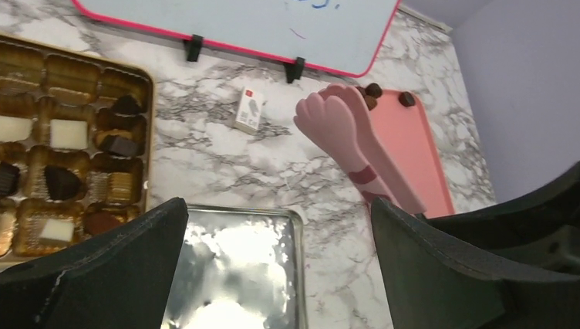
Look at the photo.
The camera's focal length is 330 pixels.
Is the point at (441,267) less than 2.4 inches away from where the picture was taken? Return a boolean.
false

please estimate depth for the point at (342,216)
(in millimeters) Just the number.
489

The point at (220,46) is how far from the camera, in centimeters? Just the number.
42.3

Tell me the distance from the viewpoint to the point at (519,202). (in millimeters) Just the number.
220

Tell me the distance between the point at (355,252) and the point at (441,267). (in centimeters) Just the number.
42.2

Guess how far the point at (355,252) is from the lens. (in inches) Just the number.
19.1

